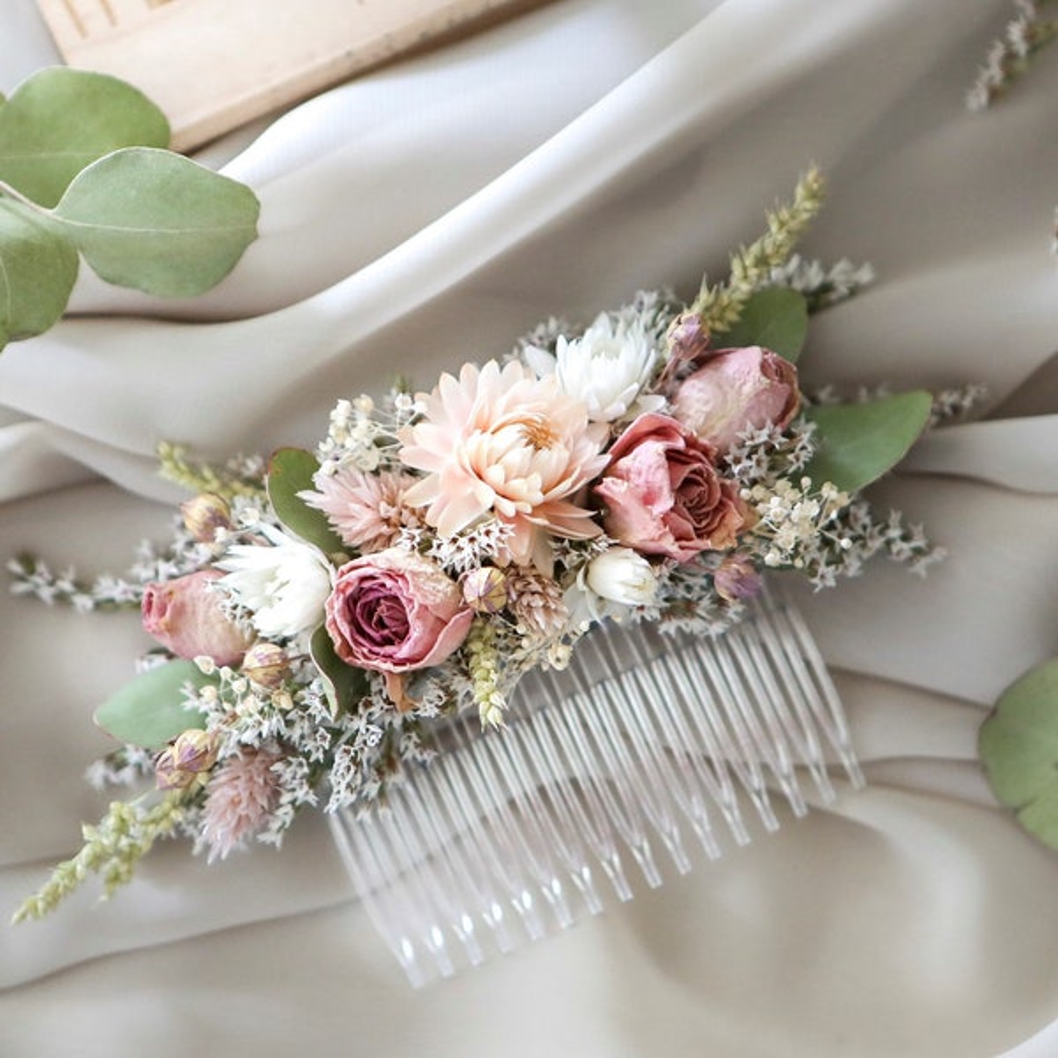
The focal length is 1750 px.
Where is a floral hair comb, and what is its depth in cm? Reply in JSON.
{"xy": [512, 616], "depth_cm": 26.1}
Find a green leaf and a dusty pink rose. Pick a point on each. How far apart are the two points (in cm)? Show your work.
Green leaf: at (157, 221), depth ≈ 26.2 cm
Dusty pink rose: at (669, 492), depth ≈ 25.0 cm
Gap in the image plane ≈ 8.6 cm
Depth gap = 26.2 − 25.0 = 1.2 cm
Total distance = √(gap in the image plane² + depth gap²) = √(8.6² + 1.2²) = 8.7 cm
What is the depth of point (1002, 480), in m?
0.30
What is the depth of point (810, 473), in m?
0.28
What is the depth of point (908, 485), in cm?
30.2
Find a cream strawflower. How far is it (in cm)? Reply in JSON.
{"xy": [505, 457], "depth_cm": 24.7}
